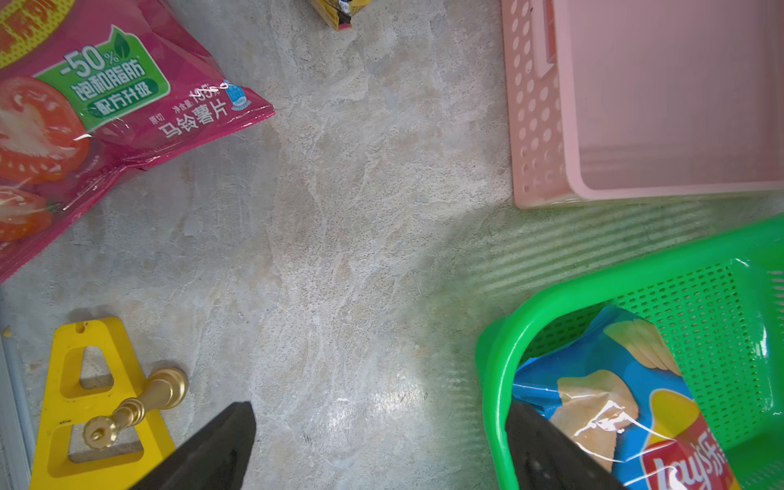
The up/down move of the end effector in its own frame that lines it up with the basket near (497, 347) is 2.9 centimeters down.
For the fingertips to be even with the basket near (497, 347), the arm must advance 5.7 centimeters.
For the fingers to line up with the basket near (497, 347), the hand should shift 6.6 centimeters to the right.
